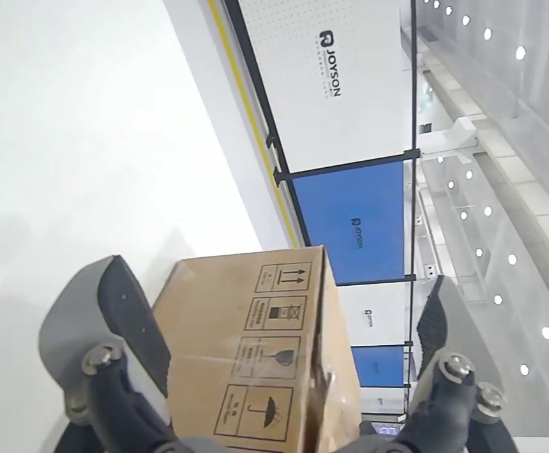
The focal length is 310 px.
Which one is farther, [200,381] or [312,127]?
[312,127]

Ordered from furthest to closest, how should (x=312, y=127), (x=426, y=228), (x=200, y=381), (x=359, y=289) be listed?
(x=426, y=228), (x=359, y=289), (x=312, y=127), (x=200, y=381)

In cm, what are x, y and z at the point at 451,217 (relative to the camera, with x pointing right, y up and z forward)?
(401.8, 20.2, 681.1)

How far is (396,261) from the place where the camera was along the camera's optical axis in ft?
9.801

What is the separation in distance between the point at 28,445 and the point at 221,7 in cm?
234.0

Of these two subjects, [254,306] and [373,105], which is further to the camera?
[373,105]

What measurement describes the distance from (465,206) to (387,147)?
5.604 m

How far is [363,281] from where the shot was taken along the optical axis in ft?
10.656

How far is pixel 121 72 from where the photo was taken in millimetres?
298

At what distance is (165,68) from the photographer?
363 millimetres

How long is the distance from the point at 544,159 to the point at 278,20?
5407mm

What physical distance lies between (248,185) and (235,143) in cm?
28.0

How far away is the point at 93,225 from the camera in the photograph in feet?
0.801

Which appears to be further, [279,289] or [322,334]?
[279,289]

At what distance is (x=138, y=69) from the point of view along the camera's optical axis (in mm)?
321

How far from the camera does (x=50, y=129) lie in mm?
223

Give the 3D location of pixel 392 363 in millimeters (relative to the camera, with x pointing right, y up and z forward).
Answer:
(1652, -1901, 3987)

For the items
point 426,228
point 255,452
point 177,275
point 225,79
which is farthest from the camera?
point 426,228

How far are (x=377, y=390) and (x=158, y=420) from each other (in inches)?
204.28

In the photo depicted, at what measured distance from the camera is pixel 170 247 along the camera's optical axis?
328mm

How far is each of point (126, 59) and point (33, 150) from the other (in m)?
0.147

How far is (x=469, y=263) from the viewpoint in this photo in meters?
6.294

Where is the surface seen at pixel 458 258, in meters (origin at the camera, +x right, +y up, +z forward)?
(3.986, -0.674, 6.391)
